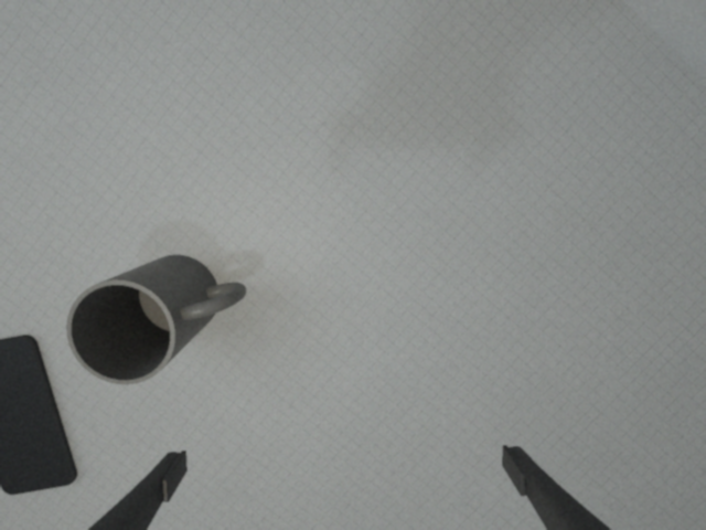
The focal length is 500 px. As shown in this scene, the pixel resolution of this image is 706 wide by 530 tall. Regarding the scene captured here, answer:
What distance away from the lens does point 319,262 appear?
0.427 meters

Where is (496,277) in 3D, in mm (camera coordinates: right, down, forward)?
(123, 11, 429)

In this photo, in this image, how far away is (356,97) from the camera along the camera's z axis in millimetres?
404

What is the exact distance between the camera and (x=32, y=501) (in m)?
0.465

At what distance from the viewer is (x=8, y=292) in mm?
432

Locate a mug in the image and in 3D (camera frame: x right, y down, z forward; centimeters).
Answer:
(135,322), at (-17.7, 4.7, 40.8)

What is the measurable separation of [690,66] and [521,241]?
189 mm

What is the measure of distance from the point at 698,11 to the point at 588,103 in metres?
0.088

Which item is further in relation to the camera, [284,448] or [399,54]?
[284,448]

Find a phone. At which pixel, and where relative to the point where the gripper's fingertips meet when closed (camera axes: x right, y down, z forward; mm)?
(30, 423), offset (-283, 86, 304)

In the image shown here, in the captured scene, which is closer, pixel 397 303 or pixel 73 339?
pixel 73 339

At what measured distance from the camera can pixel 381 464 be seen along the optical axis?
0.458 m

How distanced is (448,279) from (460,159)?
0.101 metres

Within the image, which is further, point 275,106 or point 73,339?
point 275,106

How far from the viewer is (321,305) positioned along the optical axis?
1.422 ft

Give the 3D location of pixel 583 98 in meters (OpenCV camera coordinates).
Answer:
(0.185, -0.134, 0.404)

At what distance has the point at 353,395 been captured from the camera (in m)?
0.447

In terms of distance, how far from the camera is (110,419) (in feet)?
1.481

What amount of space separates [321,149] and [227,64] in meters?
0.099
